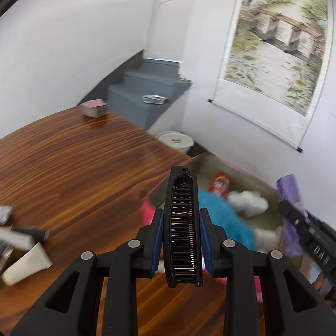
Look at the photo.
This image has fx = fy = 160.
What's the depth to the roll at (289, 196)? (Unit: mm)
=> 157
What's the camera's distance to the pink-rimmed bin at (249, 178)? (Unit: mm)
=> 273
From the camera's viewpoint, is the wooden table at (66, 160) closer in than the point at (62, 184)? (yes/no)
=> No
